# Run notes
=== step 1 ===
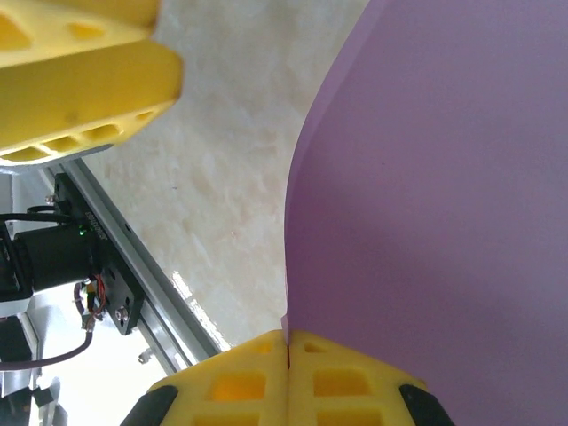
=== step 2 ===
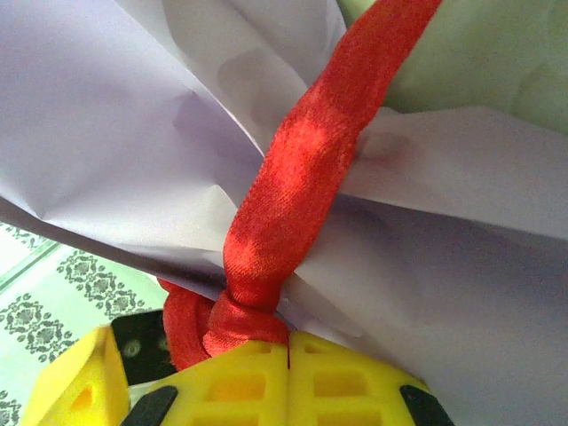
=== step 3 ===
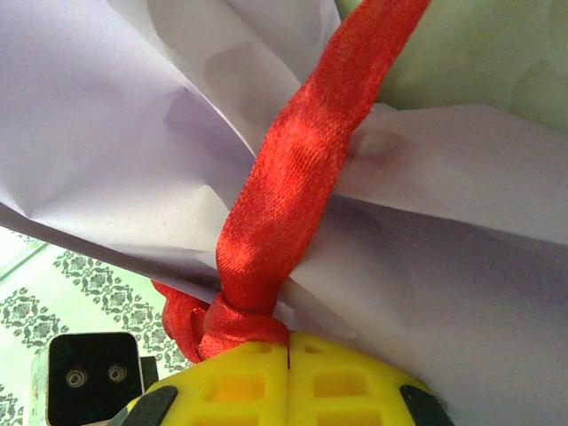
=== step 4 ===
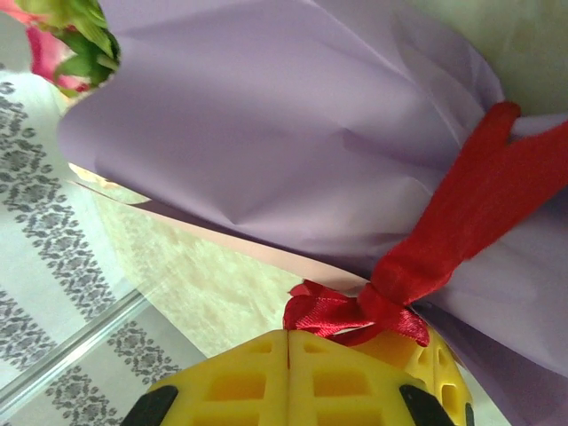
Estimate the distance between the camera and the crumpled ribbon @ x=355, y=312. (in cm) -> 12.2 centimetres
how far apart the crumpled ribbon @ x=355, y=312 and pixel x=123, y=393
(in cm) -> 75.1 centimetres
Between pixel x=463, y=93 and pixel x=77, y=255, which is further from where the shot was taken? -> Pixel x=77, y=255
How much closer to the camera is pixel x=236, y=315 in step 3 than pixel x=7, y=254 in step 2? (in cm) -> 58.5 centimetres
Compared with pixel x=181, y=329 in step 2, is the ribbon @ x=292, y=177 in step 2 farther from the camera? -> Nope
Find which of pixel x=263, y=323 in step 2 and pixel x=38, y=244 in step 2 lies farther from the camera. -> Pixel x=38, y=244 in step 2
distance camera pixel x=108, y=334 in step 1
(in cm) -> 40.6 centimetres
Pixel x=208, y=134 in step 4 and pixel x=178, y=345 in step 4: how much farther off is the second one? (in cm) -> 61.5 centimetres
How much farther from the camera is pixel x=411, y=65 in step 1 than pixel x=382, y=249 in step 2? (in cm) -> 5.9 centimetres
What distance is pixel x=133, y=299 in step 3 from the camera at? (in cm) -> 75.1 centimetres
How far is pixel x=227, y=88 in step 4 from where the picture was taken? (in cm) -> 16.8 centimetres
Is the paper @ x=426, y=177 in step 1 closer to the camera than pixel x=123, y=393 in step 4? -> Yep
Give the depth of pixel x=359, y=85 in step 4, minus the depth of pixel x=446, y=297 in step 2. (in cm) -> 6.9 centimetres
